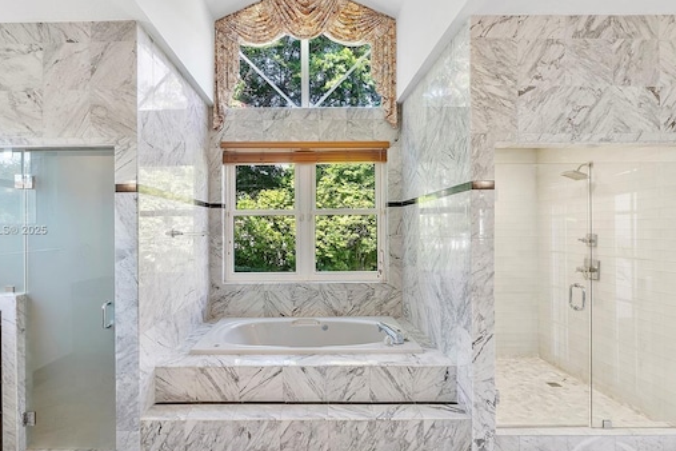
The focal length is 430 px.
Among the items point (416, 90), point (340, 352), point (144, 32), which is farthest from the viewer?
point (416, 90)

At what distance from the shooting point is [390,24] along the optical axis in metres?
3.91

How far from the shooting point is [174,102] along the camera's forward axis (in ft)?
9.44

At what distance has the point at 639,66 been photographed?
2.57 meters

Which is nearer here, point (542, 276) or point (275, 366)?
point (275, 366)

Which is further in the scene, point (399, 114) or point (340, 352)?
point (399, 114)

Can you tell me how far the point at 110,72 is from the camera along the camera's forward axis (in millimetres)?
2288

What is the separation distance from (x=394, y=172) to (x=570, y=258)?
164 cm

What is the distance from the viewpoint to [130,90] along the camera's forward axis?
2.29 meters

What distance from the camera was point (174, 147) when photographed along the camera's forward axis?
2.87 meters

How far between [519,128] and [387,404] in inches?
69.3

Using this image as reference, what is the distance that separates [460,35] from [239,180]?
2.32 m

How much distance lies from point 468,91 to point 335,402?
1.95m

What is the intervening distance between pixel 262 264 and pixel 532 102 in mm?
2599

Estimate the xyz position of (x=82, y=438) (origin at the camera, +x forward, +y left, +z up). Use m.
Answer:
(2.31, 1.45, -1.21)

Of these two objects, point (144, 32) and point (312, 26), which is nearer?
point (144, 32)

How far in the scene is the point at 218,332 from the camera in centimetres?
320

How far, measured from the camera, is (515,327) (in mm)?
2875

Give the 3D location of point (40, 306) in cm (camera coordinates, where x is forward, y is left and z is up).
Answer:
(232, 171, -46)

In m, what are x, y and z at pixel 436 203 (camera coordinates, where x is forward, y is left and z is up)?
(3.03, -0.67, 0.15)

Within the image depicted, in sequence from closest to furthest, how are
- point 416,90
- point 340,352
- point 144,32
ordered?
point 144,32, point 340,352, point 416,90

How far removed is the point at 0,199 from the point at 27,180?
0.19 meters

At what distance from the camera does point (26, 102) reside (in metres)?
2.27
